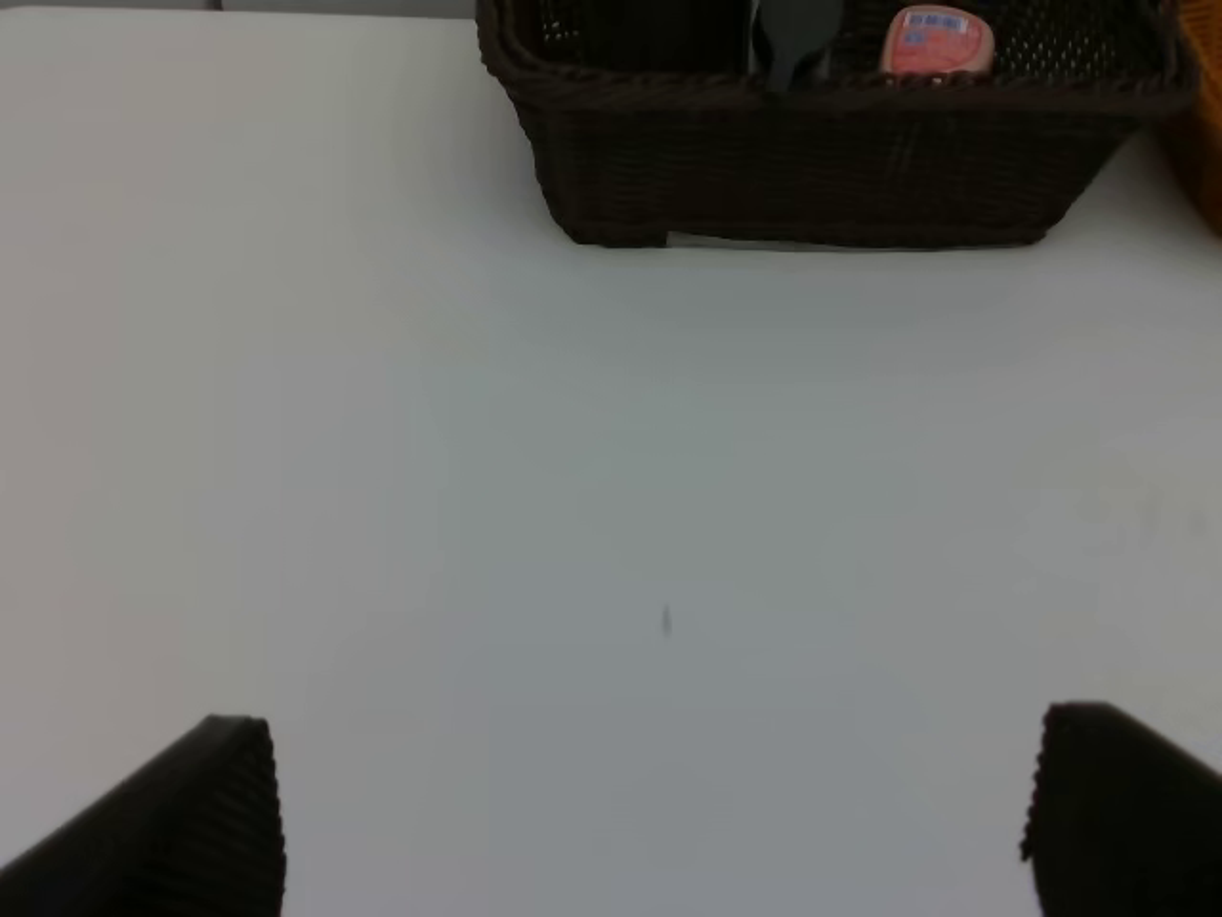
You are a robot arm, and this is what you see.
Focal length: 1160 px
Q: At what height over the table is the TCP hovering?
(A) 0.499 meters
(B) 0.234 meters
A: B
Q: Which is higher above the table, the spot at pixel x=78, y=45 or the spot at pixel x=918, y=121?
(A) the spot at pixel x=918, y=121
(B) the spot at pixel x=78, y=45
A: A
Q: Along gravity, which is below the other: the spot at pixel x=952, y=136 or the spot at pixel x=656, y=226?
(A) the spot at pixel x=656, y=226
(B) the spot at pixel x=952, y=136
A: A
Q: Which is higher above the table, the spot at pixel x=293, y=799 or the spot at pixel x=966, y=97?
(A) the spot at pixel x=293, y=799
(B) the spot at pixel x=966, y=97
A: B
